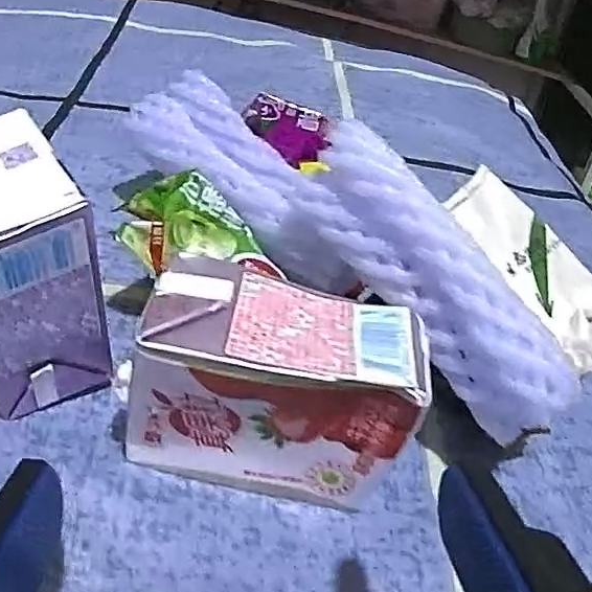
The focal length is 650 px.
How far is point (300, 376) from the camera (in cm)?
14.7
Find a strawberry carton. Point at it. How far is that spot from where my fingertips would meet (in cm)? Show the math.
Where the fingertips would meet: pixel (246, 465), depth ≈ 13.1 cm
Strawberry carton: pixel (265, 383), depth ≈ 14.9 cm
Ahead = object depth − fingertip depth = 14.9 − 13.1 = 1.8 cm
Right of the fingertips ≈ 0.4 cm
Down from the fingertips ≈ -1.5 cm
Straight-line distance = √(ahead² + right² + down²) = √(1.8² + 0.4² + (-1.5)²) = 2.4 cm
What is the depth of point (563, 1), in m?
1.164
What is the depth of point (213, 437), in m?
0.165
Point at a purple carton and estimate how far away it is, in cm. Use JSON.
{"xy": [8, 218], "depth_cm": 13.9}
